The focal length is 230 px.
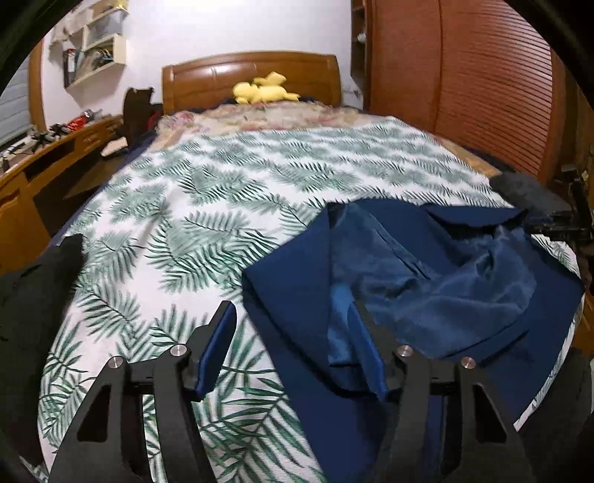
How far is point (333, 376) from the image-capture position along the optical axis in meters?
0.116

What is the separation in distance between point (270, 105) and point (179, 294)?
1.352 metres

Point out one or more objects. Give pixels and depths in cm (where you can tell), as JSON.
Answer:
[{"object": "wooden headboard", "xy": [208, 80], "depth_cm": 117.2}, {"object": "slatted wooden wardrobe", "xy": [482, 81]}, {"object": "white wall", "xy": [237, 29]}, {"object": "bed", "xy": [230, 175], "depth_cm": 45.8}]

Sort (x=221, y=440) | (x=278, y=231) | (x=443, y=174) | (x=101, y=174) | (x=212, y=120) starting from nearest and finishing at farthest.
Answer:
1. (x=221, y=440)
2. (x=278, y=231)
3. (x=443, y=174)
4. (x=101, y=174)
5. (x=212, y=120)

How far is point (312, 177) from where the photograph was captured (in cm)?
44.6

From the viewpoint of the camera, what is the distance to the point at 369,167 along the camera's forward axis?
0.495m

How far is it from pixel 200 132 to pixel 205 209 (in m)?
0.727

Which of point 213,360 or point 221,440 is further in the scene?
point 221,440

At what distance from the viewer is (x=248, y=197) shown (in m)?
0.377

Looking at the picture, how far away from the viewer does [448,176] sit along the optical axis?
48.0 centimetres

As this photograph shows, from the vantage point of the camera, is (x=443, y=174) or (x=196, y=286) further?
(x=443, y=174)

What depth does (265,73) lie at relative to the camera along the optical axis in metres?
1.246

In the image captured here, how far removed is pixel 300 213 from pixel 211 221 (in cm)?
13.2

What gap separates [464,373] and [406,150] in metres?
0.734

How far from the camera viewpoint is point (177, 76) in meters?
1.093

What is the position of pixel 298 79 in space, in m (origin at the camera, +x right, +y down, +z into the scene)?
(0.047, -1.260, 1.328)

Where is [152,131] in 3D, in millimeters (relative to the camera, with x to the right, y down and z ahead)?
(-765, -661, 961)

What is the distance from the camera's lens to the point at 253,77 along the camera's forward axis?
1241mm
